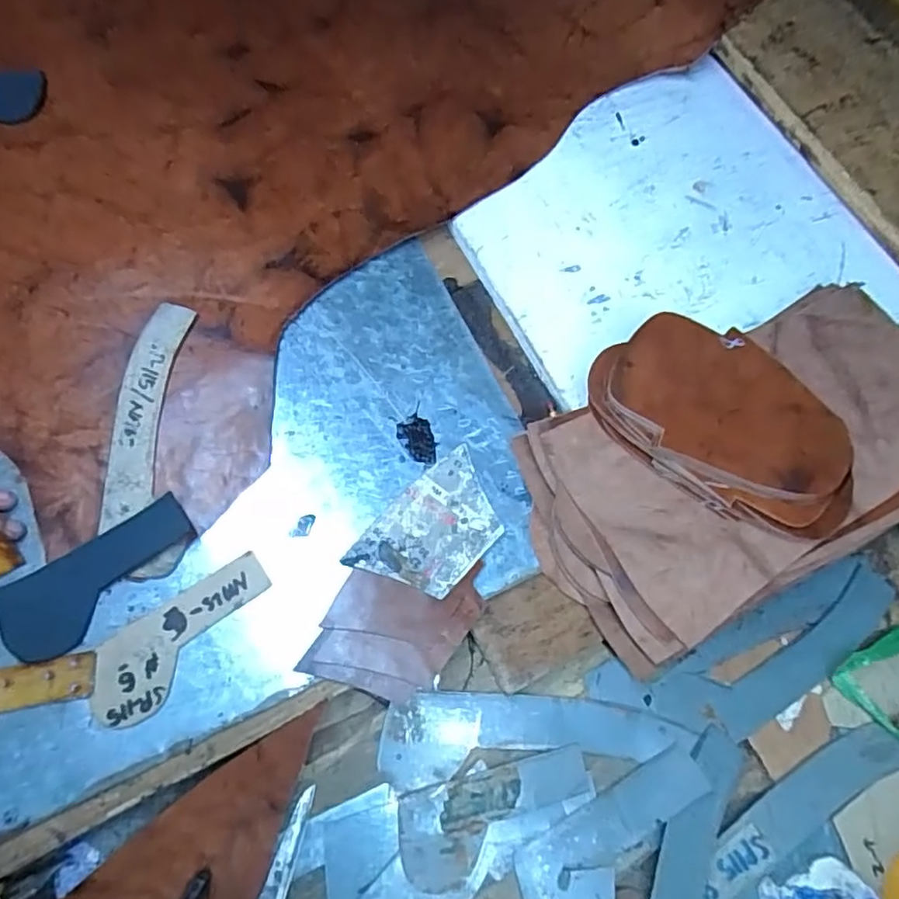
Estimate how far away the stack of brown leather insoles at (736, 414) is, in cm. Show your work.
Opposite edges: (607, 348), (841, 527)
Real span ≈ 19.5 cm
Span in the image = √((841 − 607)² + (527 − 348)²) = 295 px
Focal length ≈ 600 px
Depth = focal length × real span ÷ span in the image = 600 × 19.5 ÷ 295 = 39.7 cm
